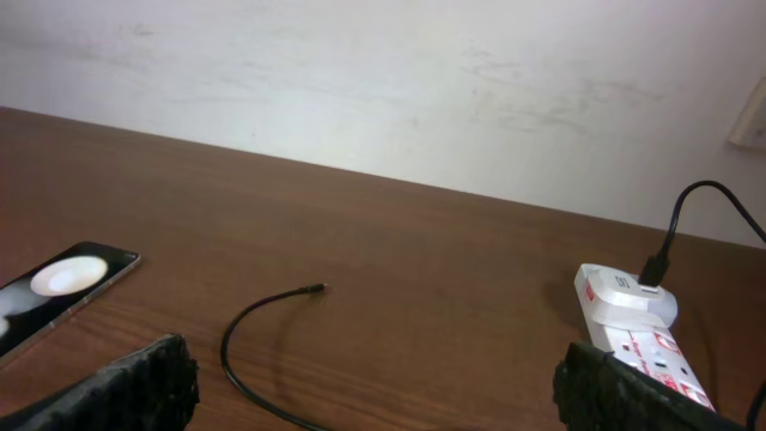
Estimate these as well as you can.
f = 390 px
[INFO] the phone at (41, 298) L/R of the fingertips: Left.
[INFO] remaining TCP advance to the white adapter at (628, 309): 193 mm.
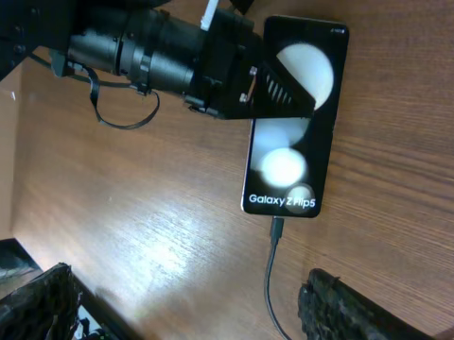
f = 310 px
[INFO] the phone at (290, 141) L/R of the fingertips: Right.
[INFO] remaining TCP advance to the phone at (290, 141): 182 mm.
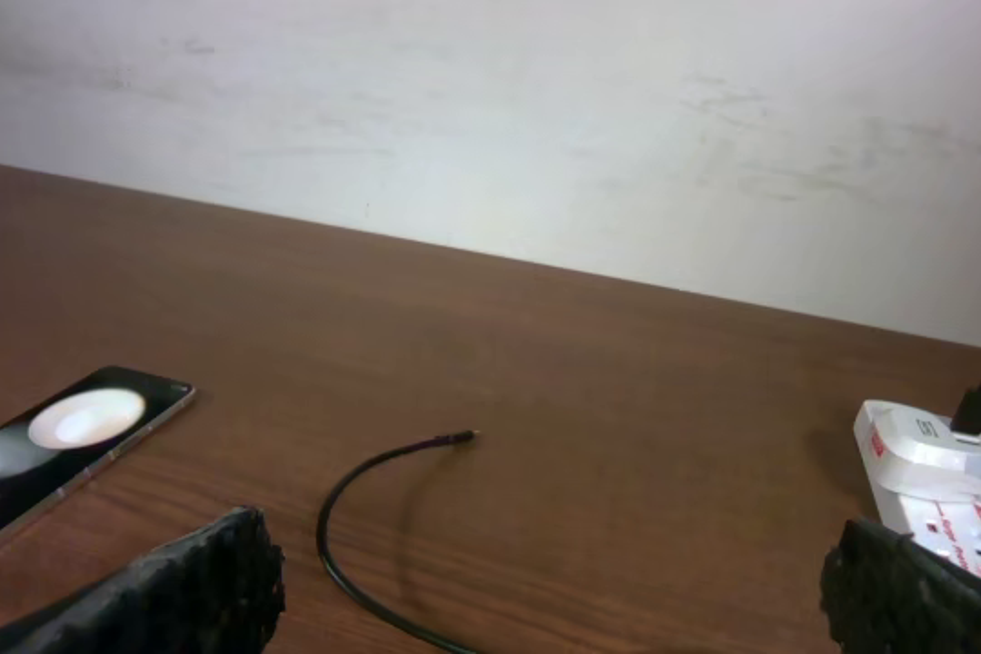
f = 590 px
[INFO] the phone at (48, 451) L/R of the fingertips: Left.
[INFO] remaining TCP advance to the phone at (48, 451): 191 mm.
